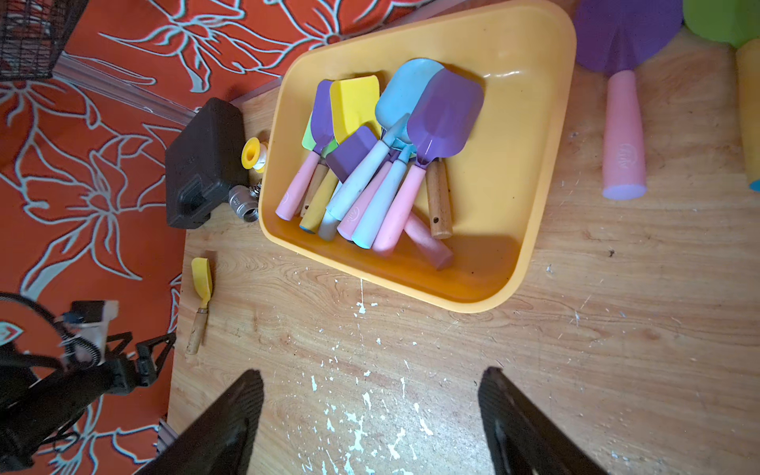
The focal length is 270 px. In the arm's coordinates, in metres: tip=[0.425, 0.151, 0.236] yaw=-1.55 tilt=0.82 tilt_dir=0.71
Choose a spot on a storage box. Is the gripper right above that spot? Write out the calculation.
Storage box: pixel (506, 164)
Going straight down, the gripper lands at: (493, 311)
Error right in the image ≈ 0.020 m
Error up in the image ≈ 0.141 m
Image right, in the arm's axes = (cos(yaw), sin(yaw)) = (cos(-1.55), sin(-1.55)) = (0.021, -1.000)
Image up, in the arm's axes = (-sin(yaw), cos(yaw)) = (1.000, 0.021)
Move = error right × image right + error up × image up = 0.020 × (0.021, -1.000) + 0.141 × (1.000, 0.021) = (0.141, -0.017) m
Target = tip + move = (0.425, 0.151) + (0.141, -0.017) = (0.566, 0.134) m
Distance to move = √(0.141² + (-0.017)²) = 0.142 m
Lined up (within 0.02 m)? 0.142 ≥ 0.02, so no
